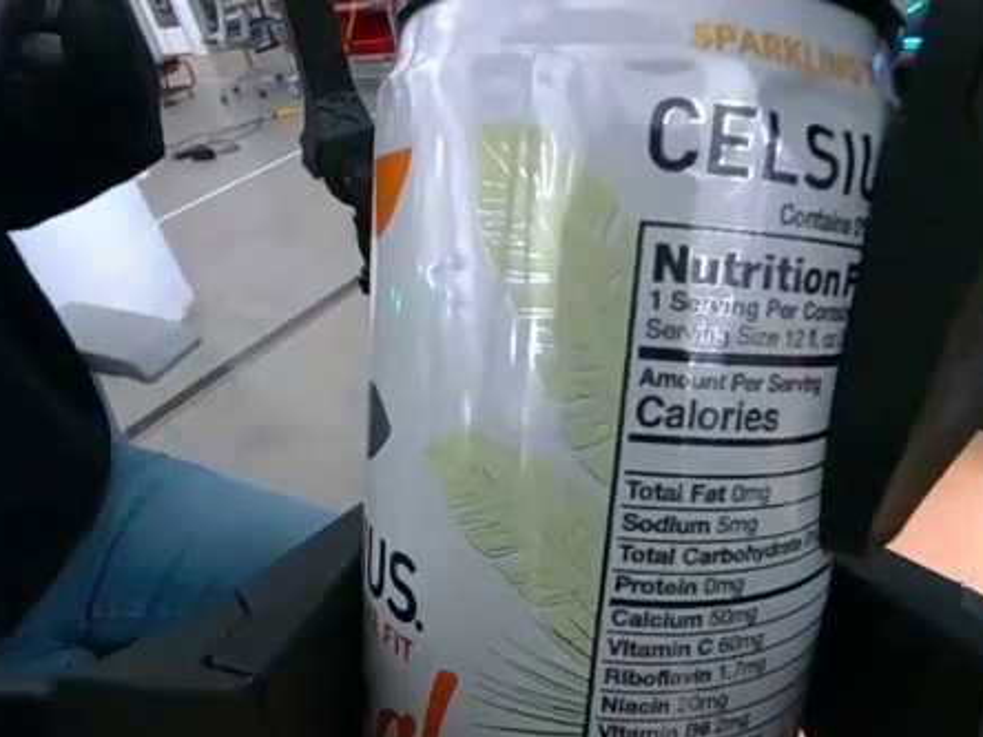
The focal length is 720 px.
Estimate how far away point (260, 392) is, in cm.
205.2
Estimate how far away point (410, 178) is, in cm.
6.8
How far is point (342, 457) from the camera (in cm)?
175.3
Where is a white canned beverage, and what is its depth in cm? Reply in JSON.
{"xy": [629, 140], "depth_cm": 6.0}
